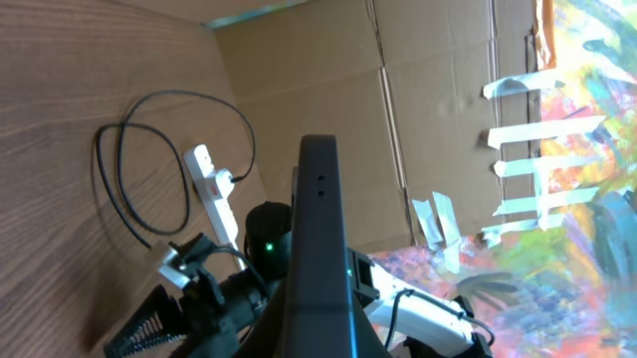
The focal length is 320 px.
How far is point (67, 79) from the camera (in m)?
0.380
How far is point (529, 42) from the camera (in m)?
0.873
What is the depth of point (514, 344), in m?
1.234
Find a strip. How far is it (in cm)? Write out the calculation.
Location: (553, 128)
Endpoints: (488, 139), (598, 123)
Span in pixels = sqrt((598 - 488)^2 + (139 - 123)^2) = 111 px
Physical span ≈ 31.7 cm
Depth = focal length * physical span / span in pixels = 320 * 31.7 / 111 = 91.4 cm
